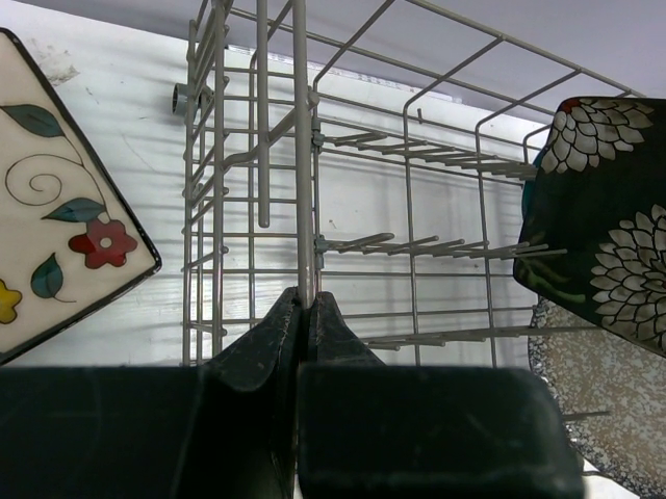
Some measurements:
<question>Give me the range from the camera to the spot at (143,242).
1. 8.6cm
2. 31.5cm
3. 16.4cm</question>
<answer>2</answer>
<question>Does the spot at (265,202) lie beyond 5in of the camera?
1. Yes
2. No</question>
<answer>1</answer>
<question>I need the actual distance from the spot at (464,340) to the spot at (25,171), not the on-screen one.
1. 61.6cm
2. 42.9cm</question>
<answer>2</answer>
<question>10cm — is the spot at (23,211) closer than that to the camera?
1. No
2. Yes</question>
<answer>1</answer>
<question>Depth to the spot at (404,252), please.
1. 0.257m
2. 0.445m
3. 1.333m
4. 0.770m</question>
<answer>2</answer>
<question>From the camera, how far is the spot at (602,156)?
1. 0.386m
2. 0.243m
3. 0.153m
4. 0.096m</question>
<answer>1</answer>
